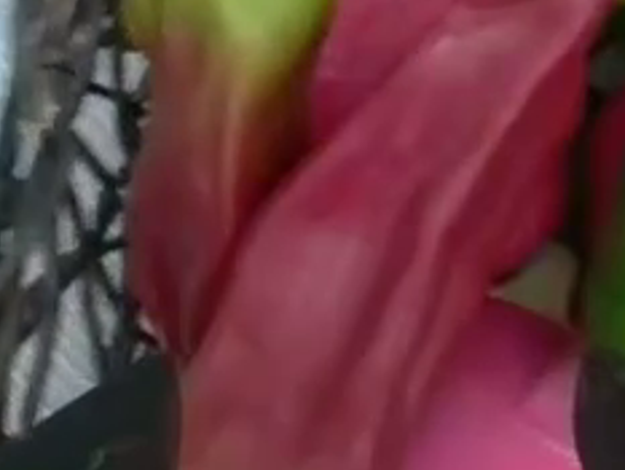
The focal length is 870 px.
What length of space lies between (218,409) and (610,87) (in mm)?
96

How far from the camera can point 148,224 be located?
0.457ft

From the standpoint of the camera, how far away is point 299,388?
128 millimetres

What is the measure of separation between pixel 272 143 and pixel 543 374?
0.066 metres

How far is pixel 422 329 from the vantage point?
0.437 feet

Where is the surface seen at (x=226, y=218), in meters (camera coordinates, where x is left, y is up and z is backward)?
(0.013, 0.002, -0.134)

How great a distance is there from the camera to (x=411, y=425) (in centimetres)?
14.0

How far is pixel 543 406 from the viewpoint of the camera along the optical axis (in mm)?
155

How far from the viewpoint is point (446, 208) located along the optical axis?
0.427ft

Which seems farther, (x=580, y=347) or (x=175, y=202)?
(x=580, y=347)

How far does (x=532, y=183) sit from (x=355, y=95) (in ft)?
0.112

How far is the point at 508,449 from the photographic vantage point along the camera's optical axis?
151 millimetres

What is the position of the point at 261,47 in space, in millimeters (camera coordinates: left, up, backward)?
(8, 27, -127)

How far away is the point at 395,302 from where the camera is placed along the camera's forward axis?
0.130 meters

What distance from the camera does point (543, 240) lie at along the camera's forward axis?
162mm

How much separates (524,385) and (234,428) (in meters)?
0.056

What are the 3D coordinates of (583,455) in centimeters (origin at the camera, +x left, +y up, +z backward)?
(-3.2, -2.6, -10.3)

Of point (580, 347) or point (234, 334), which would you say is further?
point (580, 347)

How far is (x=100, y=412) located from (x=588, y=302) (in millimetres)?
104

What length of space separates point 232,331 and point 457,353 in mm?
44
